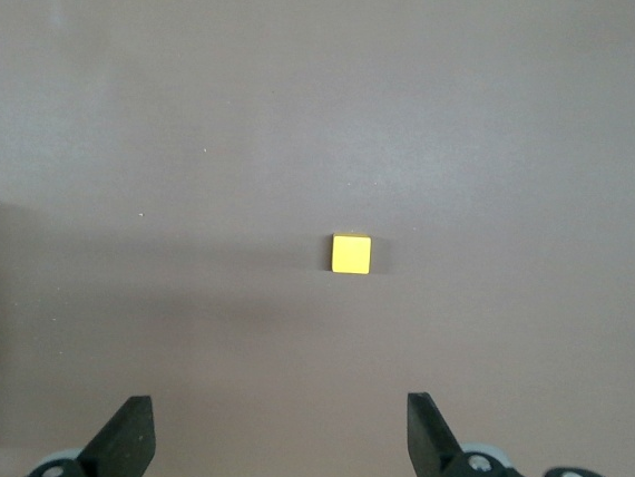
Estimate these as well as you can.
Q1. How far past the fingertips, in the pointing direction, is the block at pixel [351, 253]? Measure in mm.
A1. 429

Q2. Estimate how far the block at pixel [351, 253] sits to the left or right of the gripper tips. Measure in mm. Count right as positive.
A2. +73

